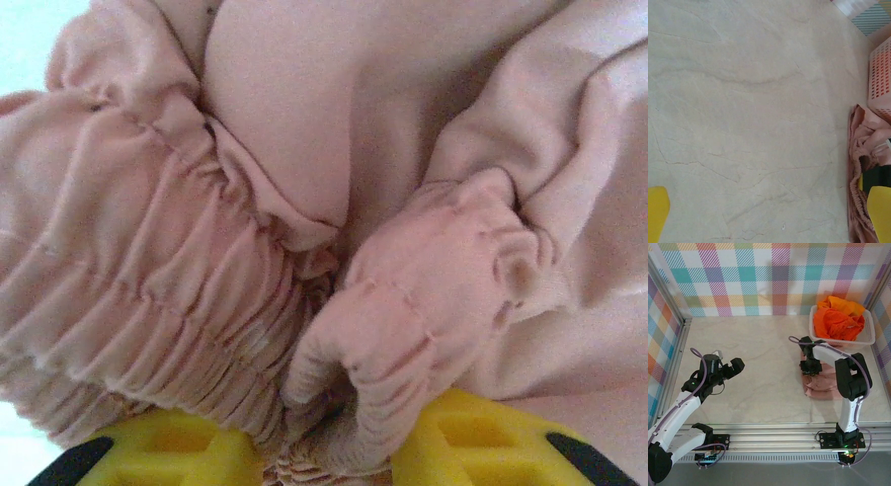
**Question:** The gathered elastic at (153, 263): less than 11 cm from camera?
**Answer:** Yes.

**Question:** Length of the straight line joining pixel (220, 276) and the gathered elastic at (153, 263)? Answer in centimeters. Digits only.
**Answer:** 1.0

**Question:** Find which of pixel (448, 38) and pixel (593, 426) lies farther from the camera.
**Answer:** pixel (593, 426)

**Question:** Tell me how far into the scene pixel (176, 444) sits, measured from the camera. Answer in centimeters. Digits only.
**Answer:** 6.9

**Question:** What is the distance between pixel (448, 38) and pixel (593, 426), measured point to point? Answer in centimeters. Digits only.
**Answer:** 10.3

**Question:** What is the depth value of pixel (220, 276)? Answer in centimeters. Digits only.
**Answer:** 6.0

